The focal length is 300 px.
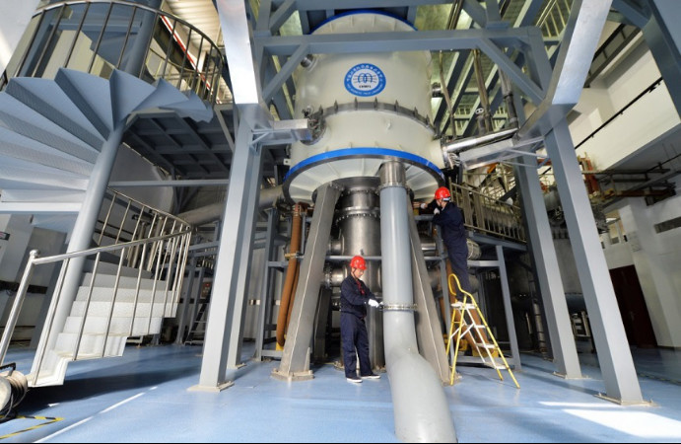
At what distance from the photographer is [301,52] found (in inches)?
145

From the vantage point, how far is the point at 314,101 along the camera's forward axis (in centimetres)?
433

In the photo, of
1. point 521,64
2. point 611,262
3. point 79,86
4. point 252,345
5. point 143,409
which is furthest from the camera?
point 611,262

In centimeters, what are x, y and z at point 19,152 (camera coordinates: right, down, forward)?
(-417, -90, 384)

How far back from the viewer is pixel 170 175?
849 cm

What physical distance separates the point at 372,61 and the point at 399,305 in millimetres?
3403

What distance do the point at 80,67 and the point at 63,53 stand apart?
1.48ft

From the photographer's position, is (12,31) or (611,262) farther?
(611,262)

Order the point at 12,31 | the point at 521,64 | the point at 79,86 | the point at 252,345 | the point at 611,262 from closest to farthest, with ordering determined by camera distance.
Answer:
1. the point at 12,31
2. the point at 79,86
3. the point at 521,64
4. the point at 252,345
5. the point at 611,262

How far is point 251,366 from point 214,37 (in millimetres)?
9537

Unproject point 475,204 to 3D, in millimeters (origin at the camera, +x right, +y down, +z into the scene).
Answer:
(2639, -337, 5773)

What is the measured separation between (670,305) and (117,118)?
1236 centimetres

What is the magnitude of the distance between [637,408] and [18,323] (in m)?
10.1

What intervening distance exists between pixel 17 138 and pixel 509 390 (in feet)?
21.0

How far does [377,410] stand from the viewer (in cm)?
221

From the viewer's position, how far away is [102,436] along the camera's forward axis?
166cm

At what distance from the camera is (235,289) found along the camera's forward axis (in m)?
2.99

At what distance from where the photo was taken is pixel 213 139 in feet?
24.0

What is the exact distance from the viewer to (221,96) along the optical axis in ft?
32.2

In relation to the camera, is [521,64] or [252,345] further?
[252,345]

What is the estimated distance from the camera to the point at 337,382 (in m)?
3.14

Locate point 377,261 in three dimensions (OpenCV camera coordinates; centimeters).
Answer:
(55, 59, 436)

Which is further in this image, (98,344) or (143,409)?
(98,344)
